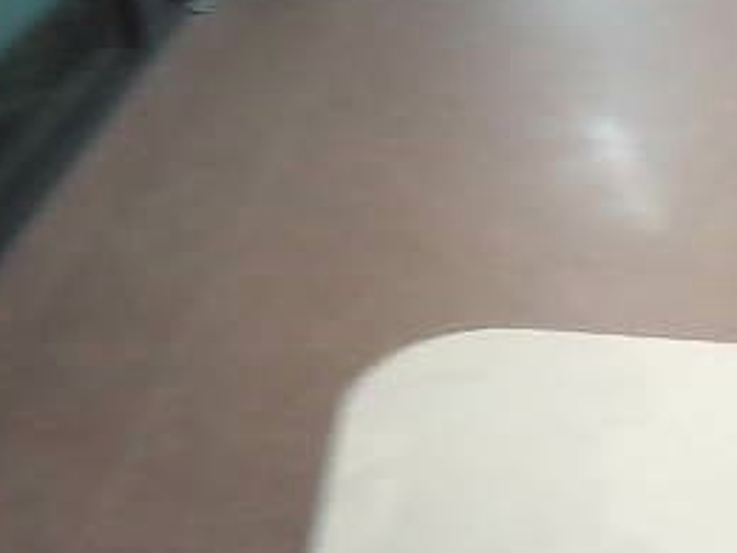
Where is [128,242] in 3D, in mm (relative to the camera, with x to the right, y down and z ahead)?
(-389, -60, 2228)

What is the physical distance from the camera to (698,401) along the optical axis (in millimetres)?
393

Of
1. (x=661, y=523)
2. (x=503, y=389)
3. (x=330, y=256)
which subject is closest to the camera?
(x=661, y=523)

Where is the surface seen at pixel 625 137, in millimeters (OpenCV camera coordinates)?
(483, -262, 2399)

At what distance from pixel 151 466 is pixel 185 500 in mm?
87

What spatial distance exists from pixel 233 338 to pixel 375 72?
3.273 feet

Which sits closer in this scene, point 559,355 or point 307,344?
point 559,355

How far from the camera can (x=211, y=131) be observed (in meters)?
2.584

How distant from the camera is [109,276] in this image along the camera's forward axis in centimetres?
214.1

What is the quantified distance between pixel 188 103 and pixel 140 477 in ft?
3.836

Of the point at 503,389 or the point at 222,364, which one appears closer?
the point at 503,389

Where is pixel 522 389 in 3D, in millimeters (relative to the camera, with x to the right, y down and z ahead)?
(49, 36, 409)

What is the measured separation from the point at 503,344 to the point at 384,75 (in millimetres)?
2368

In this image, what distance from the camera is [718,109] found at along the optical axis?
8.120 feet

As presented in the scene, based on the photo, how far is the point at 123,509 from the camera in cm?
166.2

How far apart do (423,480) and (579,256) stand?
67.09 inches

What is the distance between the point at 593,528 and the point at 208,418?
1.471 meters

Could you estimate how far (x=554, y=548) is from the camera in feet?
1.143

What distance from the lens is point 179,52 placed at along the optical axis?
2.962 meters

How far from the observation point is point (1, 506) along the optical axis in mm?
1694

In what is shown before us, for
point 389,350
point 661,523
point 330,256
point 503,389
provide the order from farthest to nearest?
point 330,256 → point 389,350 → point 503,389 → point 661,523

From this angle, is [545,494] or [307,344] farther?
[307,344]

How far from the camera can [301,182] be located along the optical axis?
7.729 feet
